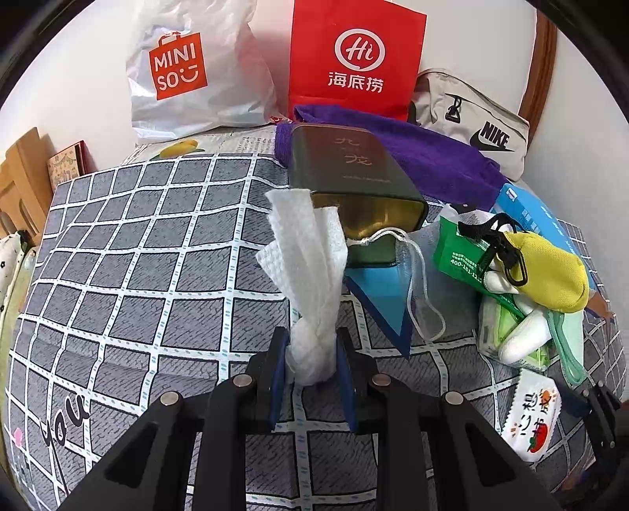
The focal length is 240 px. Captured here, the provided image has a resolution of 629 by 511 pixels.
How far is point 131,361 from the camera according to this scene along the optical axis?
0.10 metres

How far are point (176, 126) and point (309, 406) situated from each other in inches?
15.99

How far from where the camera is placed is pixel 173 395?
2.49 inches

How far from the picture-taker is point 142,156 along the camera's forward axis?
10.65 inches

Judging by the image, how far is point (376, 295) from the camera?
155 millimetres

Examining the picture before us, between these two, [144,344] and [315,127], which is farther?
[315,127]

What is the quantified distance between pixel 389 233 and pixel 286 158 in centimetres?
13.7

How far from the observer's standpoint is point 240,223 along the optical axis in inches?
6.90

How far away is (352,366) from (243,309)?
7.5 centimetres

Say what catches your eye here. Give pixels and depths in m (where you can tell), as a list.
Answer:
- purple towel (413, 153)
- red paper bag (354, 59)
- grey checked bedcover (138, 256): 0.154 m
- Nike bag (480, 126): 0.328 m
- dark green tin (354, 177): 0.130 m
- Miniso bag (189, 71)

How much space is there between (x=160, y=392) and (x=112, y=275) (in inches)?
4.11

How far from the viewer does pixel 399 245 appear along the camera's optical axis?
0.497ft

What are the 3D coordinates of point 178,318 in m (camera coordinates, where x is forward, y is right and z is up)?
(0.128, -0.079, -0.027)

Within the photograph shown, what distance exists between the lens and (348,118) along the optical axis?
0.35m

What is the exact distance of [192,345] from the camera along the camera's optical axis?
0.387 feet

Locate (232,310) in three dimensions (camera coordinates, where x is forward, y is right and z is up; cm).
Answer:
(13.4, -4.5, -2.2)

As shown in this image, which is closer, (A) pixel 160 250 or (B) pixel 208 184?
(A) pixel 160 250

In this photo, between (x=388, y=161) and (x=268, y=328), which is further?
(x=388, y=161)
